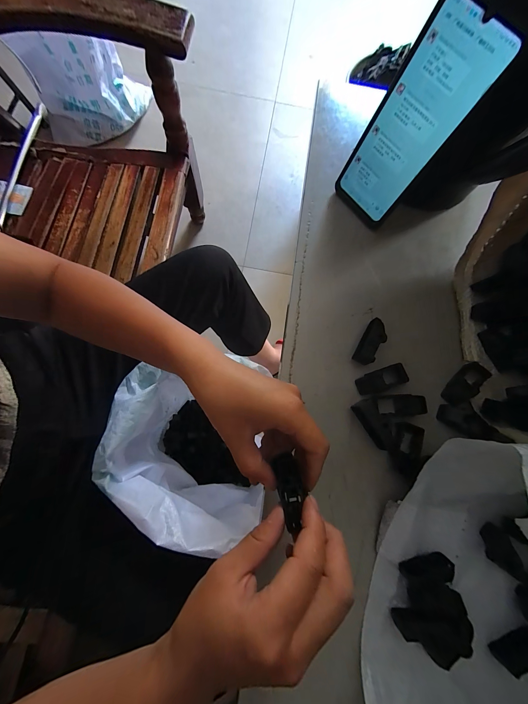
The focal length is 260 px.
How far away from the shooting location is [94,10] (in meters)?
0.43

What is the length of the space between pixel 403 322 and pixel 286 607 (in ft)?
0.92

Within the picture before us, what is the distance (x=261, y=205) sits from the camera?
3.300ft

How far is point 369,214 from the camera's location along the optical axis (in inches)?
12.47

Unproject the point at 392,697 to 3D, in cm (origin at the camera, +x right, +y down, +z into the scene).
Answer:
(10.4, 28.1, 21.8)

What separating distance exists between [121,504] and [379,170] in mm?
502

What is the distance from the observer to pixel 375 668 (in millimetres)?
225

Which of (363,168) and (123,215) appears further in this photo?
(123,215)

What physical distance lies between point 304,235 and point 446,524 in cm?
33.7

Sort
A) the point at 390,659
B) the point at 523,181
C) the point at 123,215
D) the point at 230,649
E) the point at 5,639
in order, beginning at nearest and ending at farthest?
the point at 230,649, the point at 390,659, the point at 523,181, the point at 5,639, the point at 123,215

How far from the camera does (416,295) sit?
1.022 ft

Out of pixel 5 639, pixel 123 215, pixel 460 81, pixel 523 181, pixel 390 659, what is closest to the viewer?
pixel 460 81

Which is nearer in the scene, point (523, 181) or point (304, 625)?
point (304, 625)

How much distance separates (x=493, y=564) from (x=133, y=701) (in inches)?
12.40

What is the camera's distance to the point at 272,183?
1025mm

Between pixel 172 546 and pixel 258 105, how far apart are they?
1.55 meters

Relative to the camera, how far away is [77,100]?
34.49 inches

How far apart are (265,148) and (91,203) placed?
2.582 feet

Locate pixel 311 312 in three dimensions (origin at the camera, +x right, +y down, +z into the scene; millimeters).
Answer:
(54, -47, 298)

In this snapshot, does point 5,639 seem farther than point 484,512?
Yes

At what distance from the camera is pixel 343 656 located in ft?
0.76

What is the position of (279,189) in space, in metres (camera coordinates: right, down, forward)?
(0.060, -0.648, 1.021)

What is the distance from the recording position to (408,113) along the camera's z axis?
24.1 centimetres
